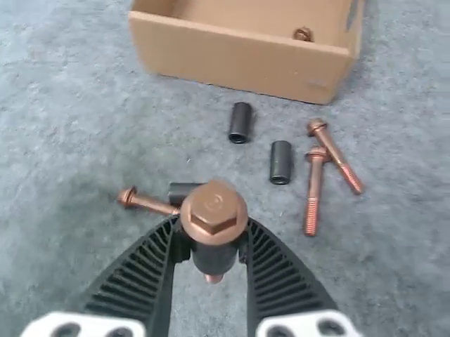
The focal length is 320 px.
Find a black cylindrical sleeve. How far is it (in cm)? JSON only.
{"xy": [209, 259], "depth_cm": 12.0}
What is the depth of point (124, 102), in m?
0.307
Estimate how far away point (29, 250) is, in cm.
25.1
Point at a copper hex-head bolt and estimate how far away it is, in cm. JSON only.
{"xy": [212, 208], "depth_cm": 11.1}
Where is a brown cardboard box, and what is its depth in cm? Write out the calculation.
Location: (239, 59)
Opposite edges: (137, 52), (359, 52)
Apparent span = 359 − 137 = 222 px
Real span ≈ 19.5 cm
Depth = focal length × real span / apparent span = 320 × 19.5 / 222 = 28.1 cm
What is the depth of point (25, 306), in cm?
23.5
